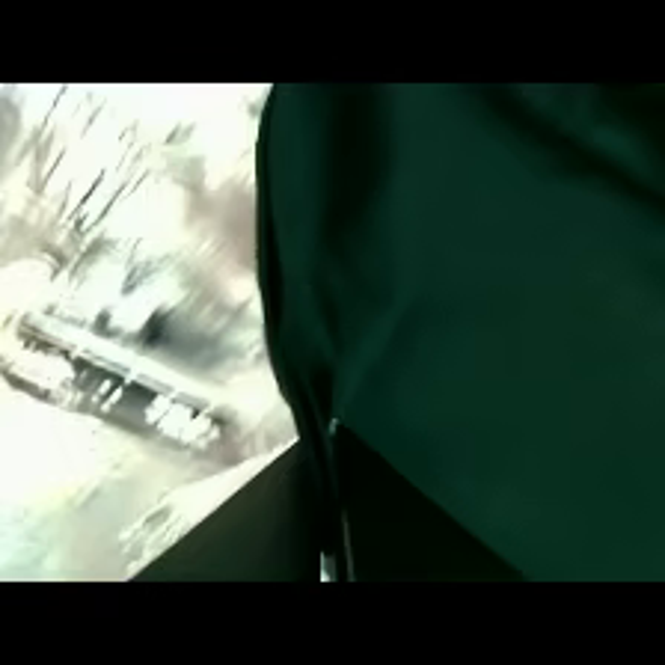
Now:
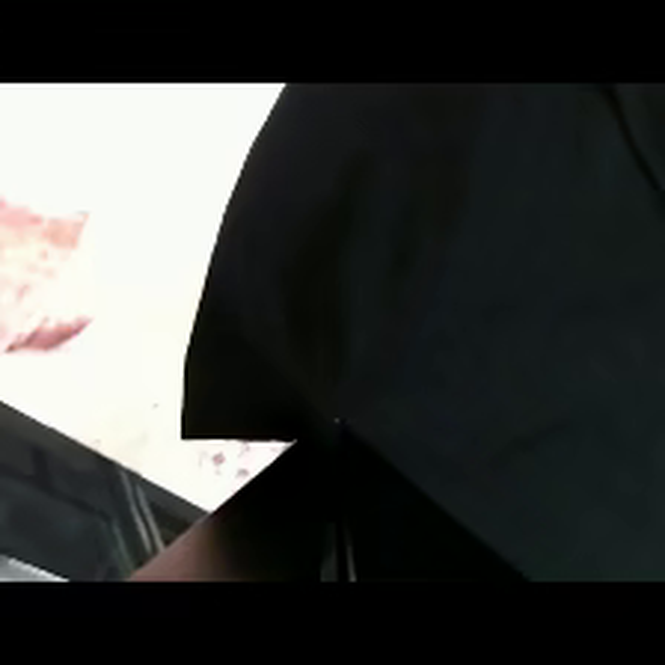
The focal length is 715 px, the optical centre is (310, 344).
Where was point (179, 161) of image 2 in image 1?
out of view
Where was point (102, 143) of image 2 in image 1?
out of view
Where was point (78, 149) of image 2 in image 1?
out of view
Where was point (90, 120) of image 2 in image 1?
out of view
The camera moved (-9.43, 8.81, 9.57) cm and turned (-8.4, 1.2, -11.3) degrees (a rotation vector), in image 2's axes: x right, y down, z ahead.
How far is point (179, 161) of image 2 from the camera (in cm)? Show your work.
Same point in image 1: out of view, so can't triangulate
Depth ≈ 16.0 cm
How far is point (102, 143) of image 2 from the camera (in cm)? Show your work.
Same point in image 1: out of view, so can't triangulate
Depth ≈ 15.1 cm
